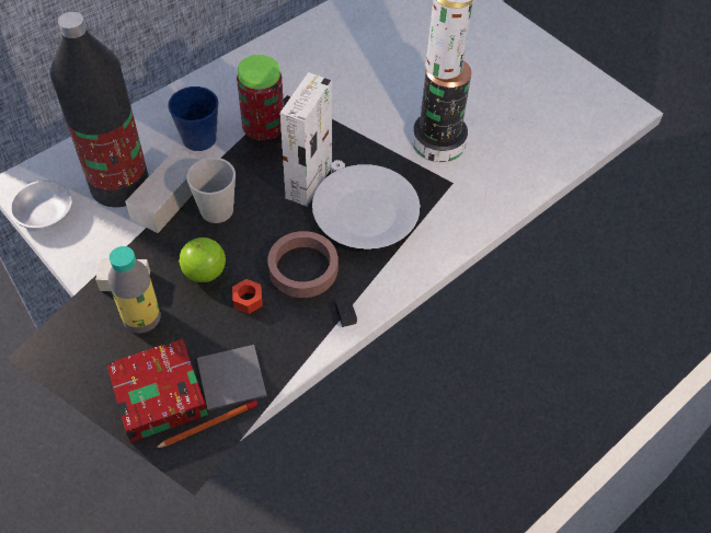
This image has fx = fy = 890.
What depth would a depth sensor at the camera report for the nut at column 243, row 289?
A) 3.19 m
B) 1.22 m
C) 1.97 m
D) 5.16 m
B

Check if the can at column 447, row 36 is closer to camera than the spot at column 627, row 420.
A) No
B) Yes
B

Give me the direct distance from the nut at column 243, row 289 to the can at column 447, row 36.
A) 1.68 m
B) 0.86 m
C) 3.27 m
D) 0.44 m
D

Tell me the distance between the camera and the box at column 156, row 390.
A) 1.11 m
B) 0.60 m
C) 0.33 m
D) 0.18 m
A

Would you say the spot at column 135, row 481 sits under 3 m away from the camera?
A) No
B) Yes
B

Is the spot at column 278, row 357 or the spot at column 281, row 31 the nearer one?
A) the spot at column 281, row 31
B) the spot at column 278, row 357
B

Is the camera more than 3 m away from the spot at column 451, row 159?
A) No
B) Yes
A

